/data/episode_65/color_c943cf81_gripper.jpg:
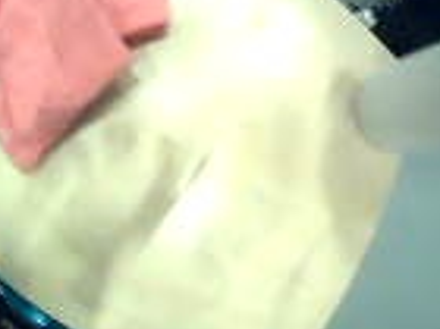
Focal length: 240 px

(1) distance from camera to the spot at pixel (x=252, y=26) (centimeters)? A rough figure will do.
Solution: The depth is 34 centimetres.
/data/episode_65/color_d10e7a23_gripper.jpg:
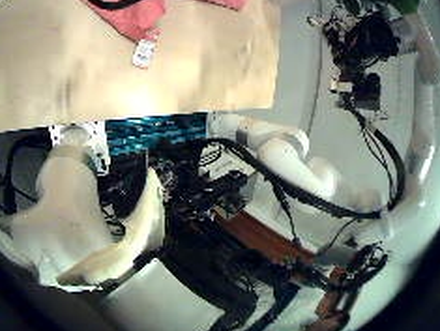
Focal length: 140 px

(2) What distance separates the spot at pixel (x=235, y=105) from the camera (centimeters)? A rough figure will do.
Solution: It's about 49 centimetres away.
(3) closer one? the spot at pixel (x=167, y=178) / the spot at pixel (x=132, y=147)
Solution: It's the spot at pixel (x=132, y=147).
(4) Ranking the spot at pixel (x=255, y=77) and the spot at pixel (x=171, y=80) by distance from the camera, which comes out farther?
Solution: The spot at pixel (x=255, y=77) is deeper.
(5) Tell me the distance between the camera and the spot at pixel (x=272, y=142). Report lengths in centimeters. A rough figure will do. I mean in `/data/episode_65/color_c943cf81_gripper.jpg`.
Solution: That's 36 centimetres.
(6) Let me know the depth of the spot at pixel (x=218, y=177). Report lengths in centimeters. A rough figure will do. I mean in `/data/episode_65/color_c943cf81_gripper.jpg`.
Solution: Roughly 35 centimetres.
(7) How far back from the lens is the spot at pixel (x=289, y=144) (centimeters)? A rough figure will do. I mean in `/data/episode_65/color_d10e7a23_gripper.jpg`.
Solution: Maybe 29 centimetres.
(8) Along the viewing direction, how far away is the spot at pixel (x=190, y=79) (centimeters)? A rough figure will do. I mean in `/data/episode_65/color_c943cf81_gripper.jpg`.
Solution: Approximately 33 centimetres.
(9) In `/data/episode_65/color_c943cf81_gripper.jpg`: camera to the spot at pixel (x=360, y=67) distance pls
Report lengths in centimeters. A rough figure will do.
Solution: Maybe 38 centimetres.
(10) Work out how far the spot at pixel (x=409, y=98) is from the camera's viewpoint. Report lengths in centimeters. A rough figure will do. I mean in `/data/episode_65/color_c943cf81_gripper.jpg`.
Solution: The spot at pixel (x=409, y=98) sits about 25 centimetres away.
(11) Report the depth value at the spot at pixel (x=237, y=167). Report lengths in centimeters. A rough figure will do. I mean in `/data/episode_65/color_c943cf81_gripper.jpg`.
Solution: Estimated at 35 centimetres.
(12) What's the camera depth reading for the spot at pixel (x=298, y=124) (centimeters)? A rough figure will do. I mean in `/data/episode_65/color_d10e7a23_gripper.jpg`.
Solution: I'd say 104 centimetres.
